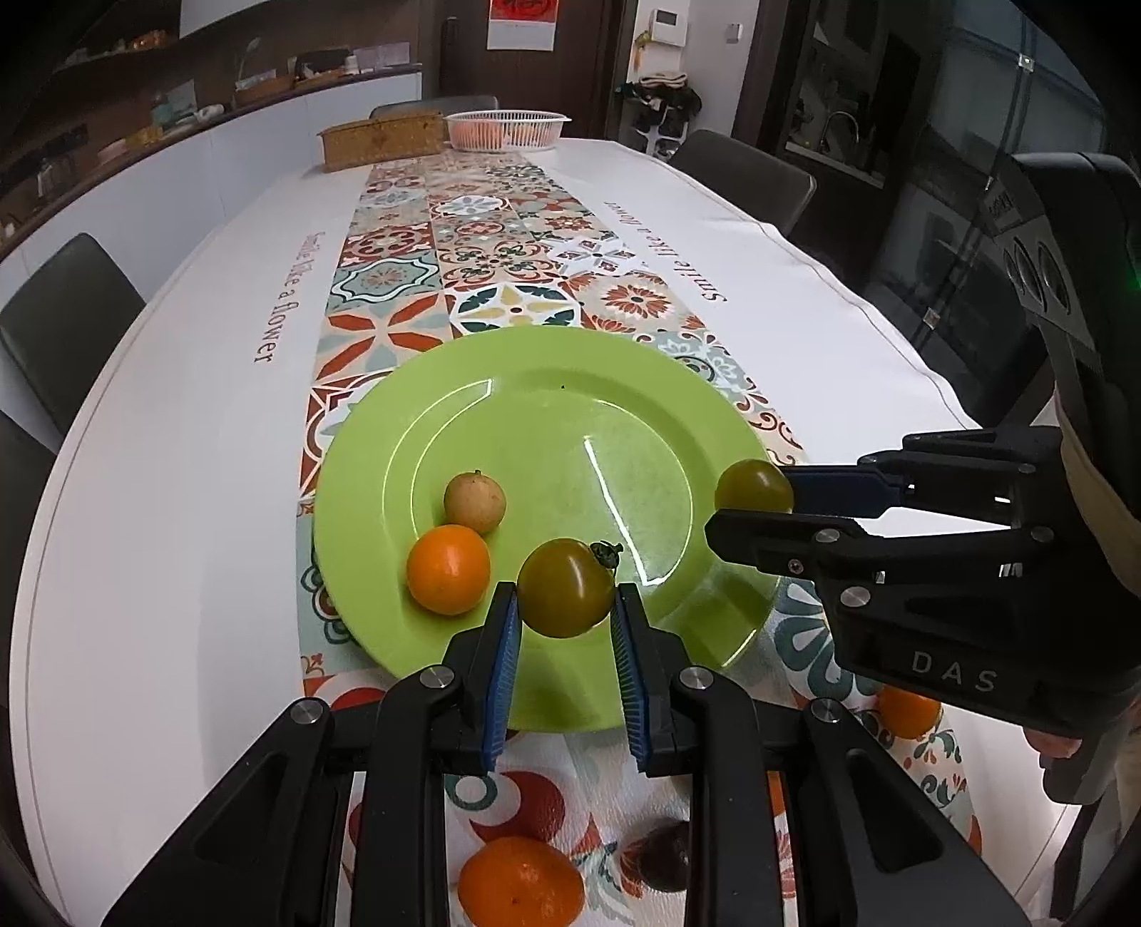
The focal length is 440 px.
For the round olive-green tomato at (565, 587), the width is 0.026 metres.
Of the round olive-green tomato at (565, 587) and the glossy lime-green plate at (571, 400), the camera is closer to the round olive-green tomato.
